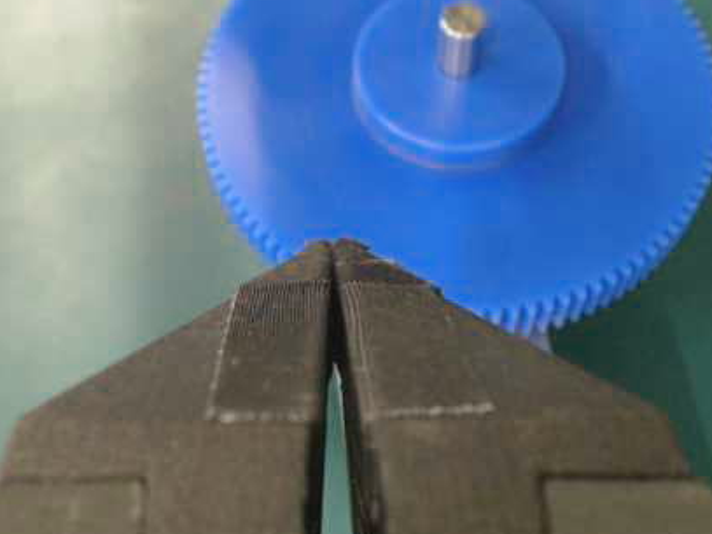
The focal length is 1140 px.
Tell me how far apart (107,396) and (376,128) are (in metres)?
0.226

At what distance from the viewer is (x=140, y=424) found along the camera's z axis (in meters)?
0.095

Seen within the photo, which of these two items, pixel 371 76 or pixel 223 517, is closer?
pixel 223 517

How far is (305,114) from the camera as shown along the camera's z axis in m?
0.329

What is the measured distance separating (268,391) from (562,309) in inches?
8.22

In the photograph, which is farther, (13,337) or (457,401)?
(13,337)

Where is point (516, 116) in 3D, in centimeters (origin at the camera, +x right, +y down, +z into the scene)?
(4.5, -4.2, 31.5)

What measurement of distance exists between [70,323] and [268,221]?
8.3cm

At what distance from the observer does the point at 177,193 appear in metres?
0.375

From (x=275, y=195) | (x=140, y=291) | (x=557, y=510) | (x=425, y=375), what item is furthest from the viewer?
(x=140, y=291)

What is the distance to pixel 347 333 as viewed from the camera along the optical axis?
0.126 m

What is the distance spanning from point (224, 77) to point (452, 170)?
0.073 m

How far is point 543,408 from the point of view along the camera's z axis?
95mm

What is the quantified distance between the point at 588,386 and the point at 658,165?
0.757ft

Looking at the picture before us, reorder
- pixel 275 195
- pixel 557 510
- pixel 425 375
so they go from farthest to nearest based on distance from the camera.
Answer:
pixel 275 195, pixel 425 375, pixel 557 510

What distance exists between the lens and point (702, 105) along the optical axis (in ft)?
1.069

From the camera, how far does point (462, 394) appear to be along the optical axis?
0.099m

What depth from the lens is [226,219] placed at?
370 millimetres

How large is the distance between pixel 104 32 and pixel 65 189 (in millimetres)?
66

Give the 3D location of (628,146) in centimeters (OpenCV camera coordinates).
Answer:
(7.7, -3.4, 32.1)

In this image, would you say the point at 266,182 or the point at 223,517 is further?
the point at 266,182

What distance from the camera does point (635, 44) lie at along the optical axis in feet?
1.105

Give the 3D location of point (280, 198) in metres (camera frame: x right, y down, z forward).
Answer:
(-0.021, -0.019, 0.316)
